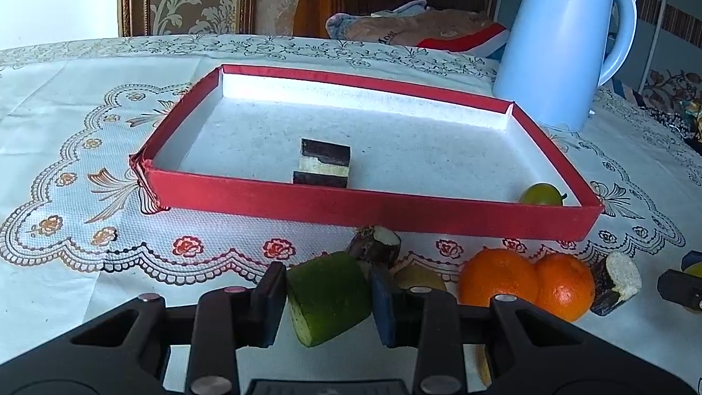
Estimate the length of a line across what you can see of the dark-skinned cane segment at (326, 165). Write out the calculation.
Real span ≈ 3.2 cm
Edges: (299, 161), (349, 169)
Apparent span = sqrt((349 - 299)^2 + (169 - 161)^2) = 51 px
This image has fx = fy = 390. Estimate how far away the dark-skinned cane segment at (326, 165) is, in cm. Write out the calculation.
Distance from the camera = focal length * real span / apparent span = 390 * 3.2 / 51 = 24.5 cm
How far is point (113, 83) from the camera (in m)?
0.402
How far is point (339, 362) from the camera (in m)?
0.165
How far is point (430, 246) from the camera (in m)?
0.240
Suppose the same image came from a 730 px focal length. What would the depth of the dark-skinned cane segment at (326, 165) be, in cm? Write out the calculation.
Distance from the camera = focal length * real span / apparent span = 730 * 3.2 / 51 = 45.8 cm
